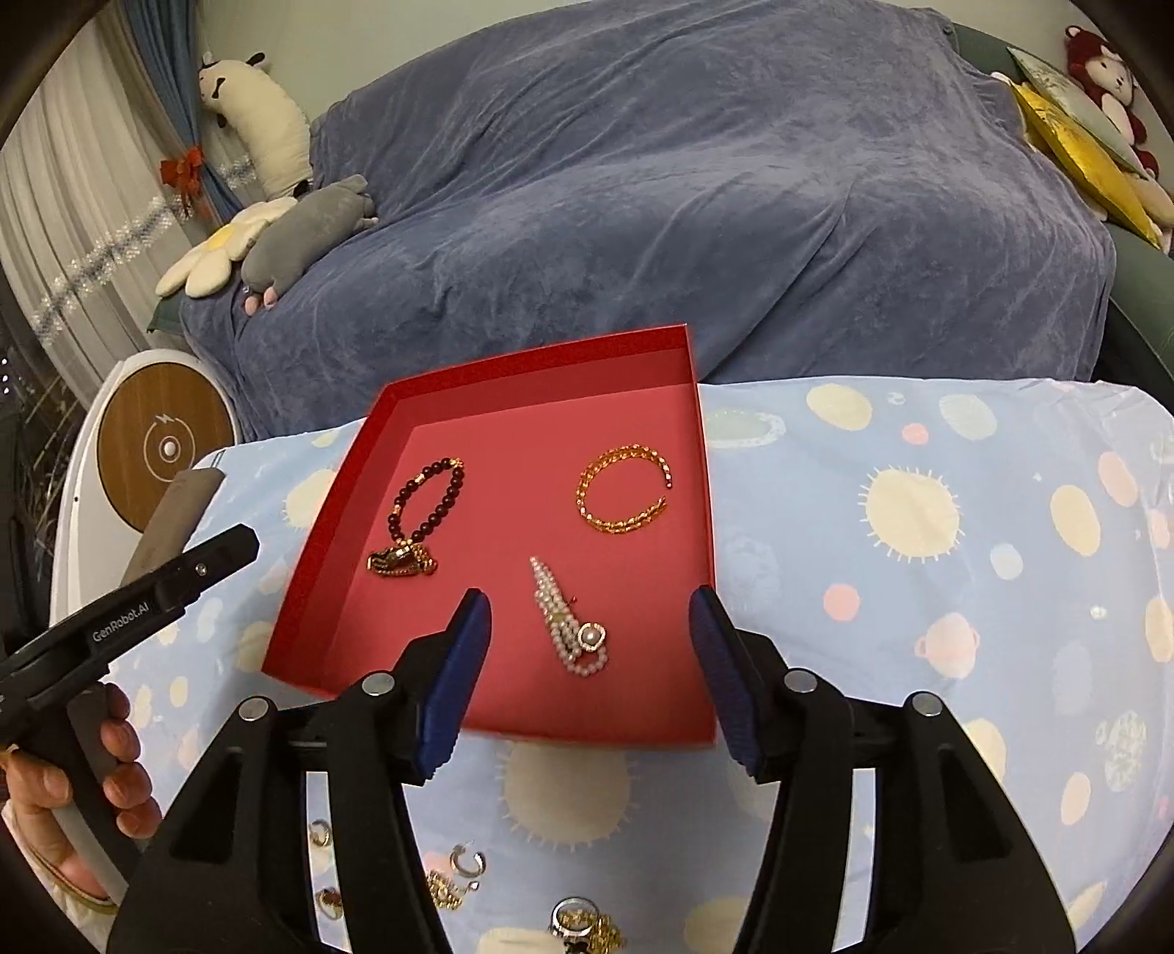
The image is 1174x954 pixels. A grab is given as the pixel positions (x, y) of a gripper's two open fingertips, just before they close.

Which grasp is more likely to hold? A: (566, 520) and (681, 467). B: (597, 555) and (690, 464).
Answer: A

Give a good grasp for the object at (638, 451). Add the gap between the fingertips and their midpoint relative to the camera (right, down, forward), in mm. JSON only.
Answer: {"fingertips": [[561, 507], [685, 469]], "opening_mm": 78, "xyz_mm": [21, 7, 266]}

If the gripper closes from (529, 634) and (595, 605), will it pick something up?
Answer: Yes

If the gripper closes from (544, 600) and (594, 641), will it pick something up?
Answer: No

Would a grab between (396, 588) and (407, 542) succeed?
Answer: Yes

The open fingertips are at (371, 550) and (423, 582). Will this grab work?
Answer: No

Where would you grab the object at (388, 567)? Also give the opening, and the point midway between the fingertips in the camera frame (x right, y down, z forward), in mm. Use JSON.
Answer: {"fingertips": [[397, 591], [406, 539]], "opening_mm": 38, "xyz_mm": [-120, 57, 270]}

